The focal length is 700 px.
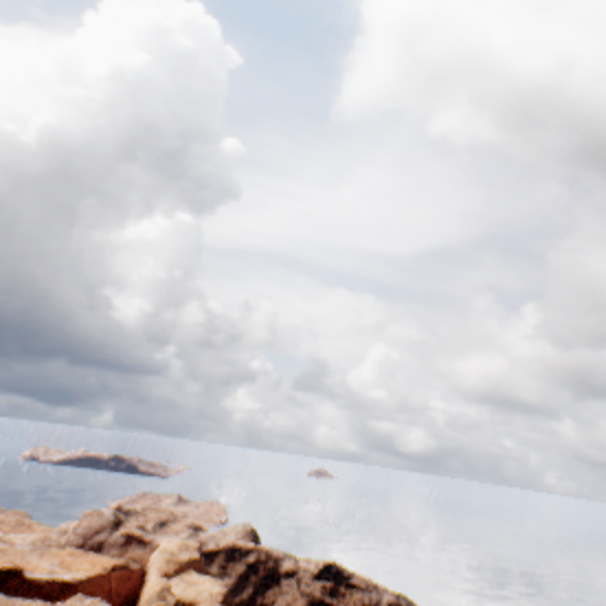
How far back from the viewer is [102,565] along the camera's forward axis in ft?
260

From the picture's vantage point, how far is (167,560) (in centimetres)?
8453

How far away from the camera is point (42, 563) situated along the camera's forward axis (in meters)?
78.7

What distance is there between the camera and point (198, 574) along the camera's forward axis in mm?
86224
